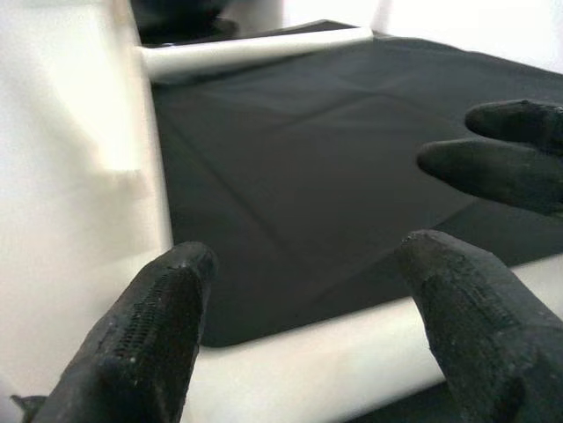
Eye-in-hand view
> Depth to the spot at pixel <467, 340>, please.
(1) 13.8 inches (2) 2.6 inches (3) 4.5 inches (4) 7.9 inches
(2)
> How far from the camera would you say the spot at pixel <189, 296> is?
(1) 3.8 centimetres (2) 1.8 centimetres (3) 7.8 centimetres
(3)
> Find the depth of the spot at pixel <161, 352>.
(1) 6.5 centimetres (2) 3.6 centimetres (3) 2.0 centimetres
(1)
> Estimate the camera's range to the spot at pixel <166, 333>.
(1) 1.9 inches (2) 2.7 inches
(2)
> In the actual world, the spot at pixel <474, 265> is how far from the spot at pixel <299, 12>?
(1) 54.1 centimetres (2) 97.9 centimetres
(2)
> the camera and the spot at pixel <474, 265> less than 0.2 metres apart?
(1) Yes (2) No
(1)
